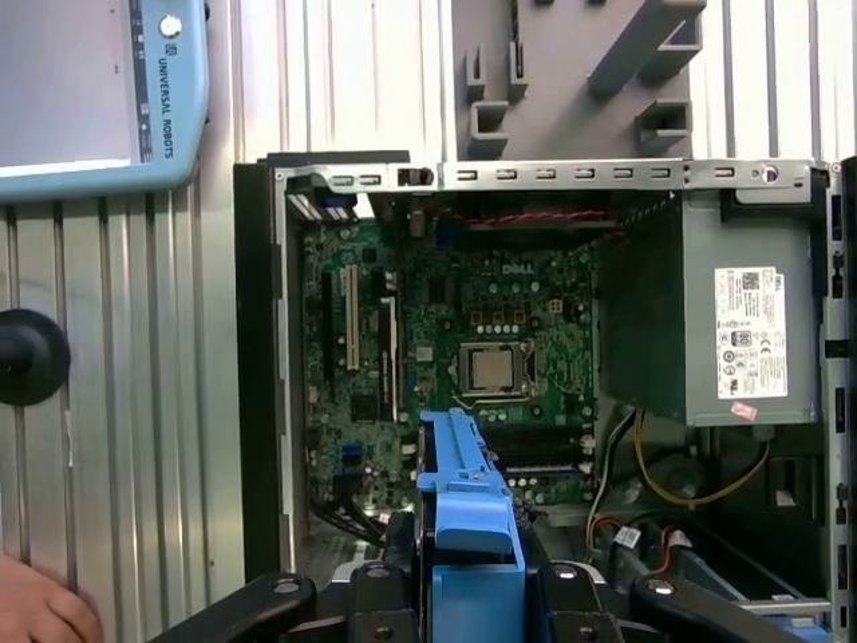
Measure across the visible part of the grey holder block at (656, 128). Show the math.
Actual size ≈ 4.5 cm
Opposite edges: (635, 128), (690, 128)
Apparent size = 690 - 635 = 55 px
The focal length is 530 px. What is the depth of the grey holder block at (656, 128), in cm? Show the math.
Depth = focal length · actual size / apparent size = 530 · 4.5 / 55 = 43.4 cm
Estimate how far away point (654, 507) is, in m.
0.449
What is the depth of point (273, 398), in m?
0.291
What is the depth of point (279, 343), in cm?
29.5
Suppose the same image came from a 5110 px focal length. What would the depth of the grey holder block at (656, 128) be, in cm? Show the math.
Depth = focal length · actual size / apparent size = 5110 · 4.5 / 55 = 418.1 cm
